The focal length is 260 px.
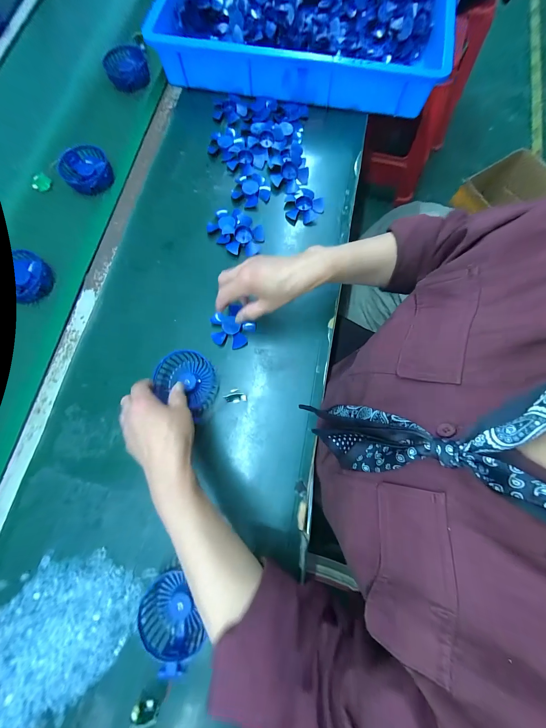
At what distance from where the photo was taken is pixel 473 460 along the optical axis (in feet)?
0.53

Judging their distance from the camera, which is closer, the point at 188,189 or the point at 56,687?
the point at 56,687

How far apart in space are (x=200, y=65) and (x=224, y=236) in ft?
1.18

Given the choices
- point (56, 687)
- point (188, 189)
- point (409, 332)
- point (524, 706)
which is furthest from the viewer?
point (188, 189)

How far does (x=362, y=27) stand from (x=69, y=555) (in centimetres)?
111.9

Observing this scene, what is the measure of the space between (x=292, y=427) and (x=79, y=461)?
31.2 centimetres

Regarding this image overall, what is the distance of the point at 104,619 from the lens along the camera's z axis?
317 millimetres

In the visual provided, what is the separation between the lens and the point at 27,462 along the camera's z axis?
357 mm

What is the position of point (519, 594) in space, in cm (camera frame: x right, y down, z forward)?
(13.6, 12.7, 14.1)

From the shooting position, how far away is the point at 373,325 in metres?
0.87

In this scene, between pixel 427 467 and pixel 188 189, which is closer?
pixel 427 467

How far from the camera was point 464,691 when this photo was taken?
0.435 feet

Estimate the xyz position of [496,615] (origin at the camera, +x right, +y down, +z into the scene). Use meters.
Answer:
(0.125, 0.141, 0.143)

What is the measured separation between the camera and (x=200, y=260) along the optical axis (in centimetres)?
45.7

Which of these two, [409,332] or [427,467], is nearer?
[427,467]

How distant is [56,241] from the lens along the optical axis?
57.3 centimetres

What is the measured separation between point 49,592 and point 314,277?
52.5 cm

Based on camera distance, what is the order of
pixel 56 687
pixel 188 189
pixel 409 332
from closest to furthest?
pixel 409 332 → pixel 56 687 → pixel 188 189

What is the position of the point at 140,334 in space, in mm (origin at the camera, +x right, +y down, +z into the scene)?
(-219, -48, 423)

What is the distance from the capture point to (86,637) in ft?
1.02

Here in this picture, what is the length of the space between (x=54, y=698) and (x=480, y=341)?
0.59 meters

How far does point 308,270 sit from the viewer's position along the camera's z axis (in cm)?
31.4

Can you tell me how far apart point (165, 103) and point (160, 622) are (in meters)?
0.90
